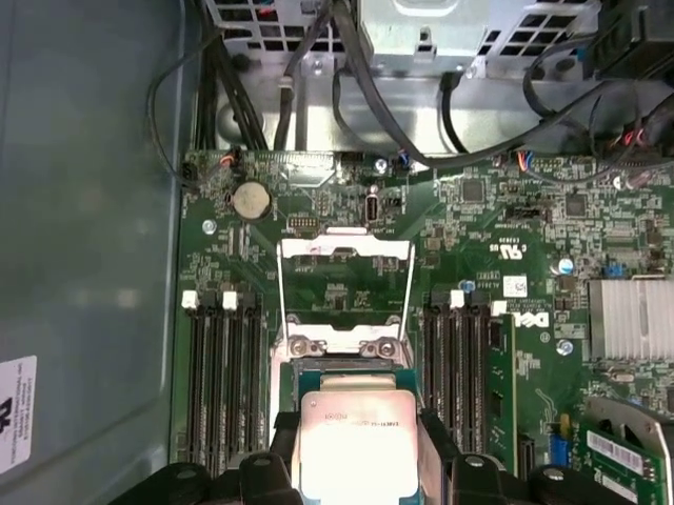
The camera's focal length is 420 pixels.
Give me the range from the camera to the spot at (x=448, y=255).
23.0 cm
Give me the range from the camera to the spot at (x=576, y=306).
22.7 cm
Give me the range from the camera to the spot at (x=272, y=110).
25.5 cm
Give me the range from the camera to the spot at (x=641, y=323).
21.6 cm
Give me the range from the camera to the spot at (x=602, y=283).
22.1 cm
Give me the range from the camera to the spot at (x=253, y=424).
21.8 cm
